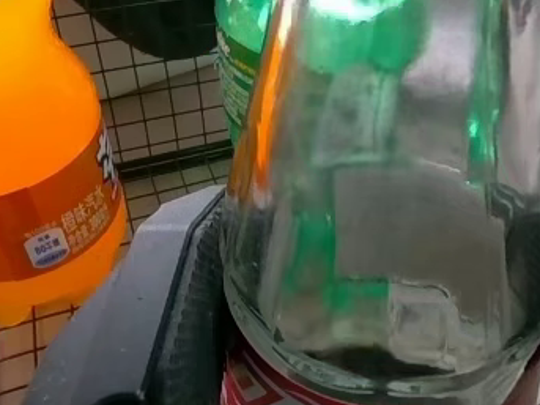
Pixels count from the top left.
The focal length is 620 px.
From the viewpoint of this photo, the spot at pixel <159, 164> is 28.9cm away.
From the viewpoint of this photo, the spot at pixel <73, 252> is 20.6cm away.
From the viewpoint of this photo, the spot at pixel <68, 130> is 18.4cm away.
From the viewpoint of this photo, the spot at pixel <73, 218> is 19.8cm away.
From the viewpoint of this photo, the spot at pixel <140, 331> is 6.6cm away.
